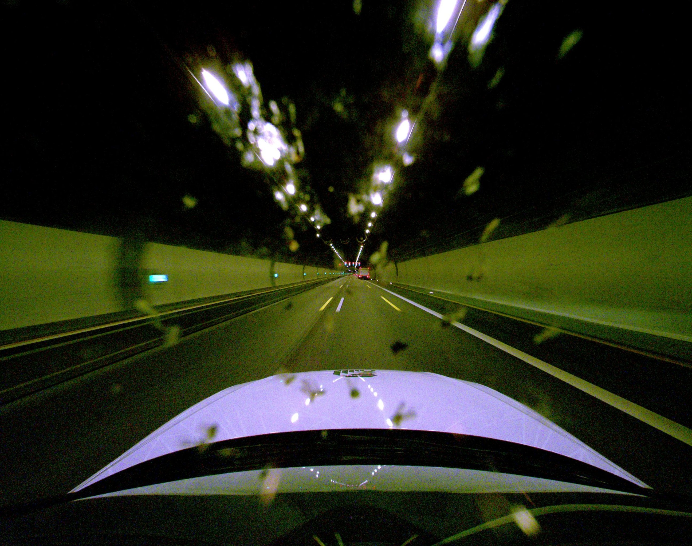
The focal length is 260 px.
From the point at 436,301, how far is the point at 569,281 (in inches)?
235

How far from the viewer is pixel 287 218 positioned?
2439 centimetres

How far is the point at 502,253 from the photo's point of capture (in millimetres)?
12165

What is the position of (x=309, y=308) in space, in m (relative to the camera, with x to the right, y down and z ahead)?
(-1.85, 1.61, 11.51)

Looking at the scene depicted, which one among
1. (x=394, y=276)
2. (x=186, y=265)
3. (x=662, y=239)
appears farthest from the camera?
(x=394, y=276)

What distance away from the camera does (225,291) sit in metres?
19.2

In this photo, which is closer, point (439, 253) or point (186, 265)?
point (186, 265)

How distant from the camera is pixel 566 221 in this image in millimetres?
8247

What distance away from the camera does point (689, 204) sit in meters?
5.32

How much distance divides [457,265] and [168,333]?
1631 cm

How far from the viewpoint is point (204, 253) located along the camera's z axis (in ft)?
55.1

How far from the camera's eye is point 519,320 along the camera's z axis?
8.02 m

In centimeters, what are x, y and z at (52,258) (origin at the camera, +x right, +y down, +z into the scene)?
(-961, -41, 835)

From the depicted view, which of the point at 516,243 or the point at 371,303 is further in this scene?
the point at 371,303

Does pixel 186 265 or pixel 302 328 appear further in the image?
pixel 186 265

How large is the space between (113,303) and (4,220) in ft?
13.5

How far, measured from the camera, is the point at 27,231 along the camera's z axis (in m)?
7.58

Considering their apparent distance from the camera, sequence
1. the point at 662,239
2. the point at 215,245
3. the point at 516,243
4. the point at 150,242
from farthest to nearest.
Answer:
1. the point at 215,245
2. the point at 150,242
3. the point at 516,243
4. the point at 662,239

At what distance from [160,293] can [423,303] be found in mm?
13052

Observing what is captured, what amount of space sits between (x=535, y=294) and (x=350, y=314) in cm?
717

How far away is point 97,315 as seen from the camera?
9508mm

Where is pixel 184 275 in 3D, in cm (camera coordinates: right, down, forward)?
(-961, 24, 1497)

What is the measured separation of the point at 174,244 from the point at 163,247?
82 centimetres
